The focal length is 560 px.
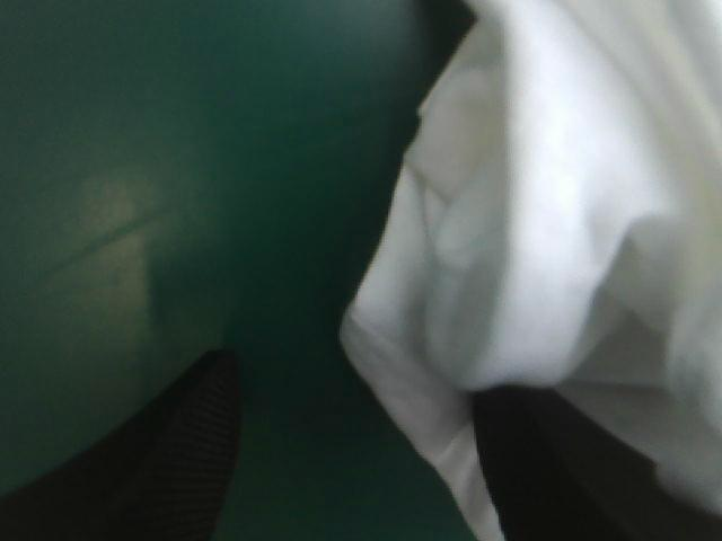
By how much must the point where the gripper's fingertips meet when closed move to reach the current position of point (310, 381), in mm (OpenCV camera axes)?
(-12, 2, 13)

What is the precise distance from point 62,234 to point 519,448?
0.10m

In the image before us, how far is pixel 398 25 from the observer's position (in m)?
0.11

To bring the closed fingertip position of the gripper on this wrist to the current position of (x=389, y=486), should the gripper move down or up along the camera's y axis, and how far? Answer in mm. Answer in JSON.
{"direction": "down", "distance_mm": 29}

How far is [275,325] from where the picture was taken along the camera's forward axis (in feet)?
0.42

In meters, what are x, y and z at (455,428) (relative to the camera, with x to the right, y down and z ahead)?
(0.023, 0.043, 0.128)

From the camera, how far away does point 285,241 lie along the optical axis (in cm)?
12.4

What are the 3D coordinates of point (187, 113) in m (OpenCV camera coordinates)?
(-0.035, -0.027, 0.117)

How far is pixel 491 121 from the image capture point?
0.11 meters

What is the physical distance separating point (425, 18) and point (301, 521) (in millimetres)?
122

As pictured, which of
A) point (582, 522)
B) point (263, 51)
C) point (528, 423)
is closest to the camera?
point (582, 522)

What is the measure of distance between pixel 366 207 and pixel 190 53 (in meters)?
0.05

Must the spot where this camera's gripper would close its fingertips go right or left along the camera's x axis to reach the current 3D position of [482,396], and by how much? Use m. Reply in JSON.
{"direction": "right", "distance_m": 0.024}

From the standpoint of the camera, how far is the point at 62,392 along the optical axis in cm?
13.3

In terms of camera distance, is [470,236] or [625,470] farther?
[470,236]

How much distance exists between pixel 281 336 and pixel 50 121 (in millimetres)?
67

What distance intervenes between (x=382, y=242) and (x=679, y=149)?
0.190 ft

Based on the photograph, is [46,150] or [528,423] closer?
[528,423]

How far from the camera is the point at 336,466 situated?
0.14 m

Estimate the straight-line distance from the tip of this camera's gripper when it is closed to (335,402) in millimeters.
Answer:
18

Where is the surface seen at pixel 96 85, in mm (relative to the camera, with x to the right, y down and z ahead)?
(-53, -33, 116)

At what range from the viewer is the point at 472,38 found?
4.20 inches

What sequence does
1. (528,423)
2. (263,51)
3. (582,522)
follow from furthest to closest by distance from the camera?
(263,51) > (528,423) > (582,522)

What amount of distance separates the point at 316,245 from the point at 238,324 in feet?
0.09

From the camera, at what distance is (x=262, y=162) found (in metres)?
0.12

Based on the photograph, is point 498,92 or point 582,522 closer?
point 582,522

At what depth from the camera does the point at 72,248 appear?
0.408 feet
